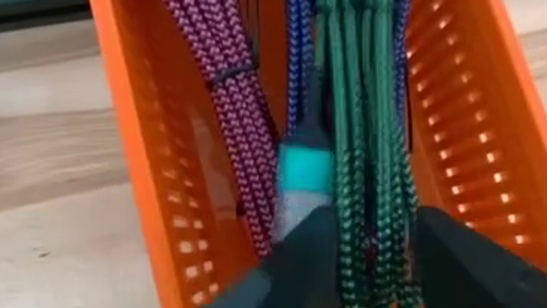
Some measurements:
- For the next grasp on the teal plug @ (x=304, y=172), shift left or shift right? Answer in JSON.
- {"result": "left"}
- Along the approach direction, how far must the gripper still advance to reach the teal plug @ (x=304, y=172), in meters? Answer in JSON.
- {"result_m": 0.009}
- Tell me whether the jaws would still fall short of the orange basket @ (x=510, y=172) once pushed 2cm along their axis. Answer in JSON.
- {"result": true}
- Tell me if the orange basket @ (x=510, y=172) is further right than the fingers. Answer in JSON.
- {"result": true}
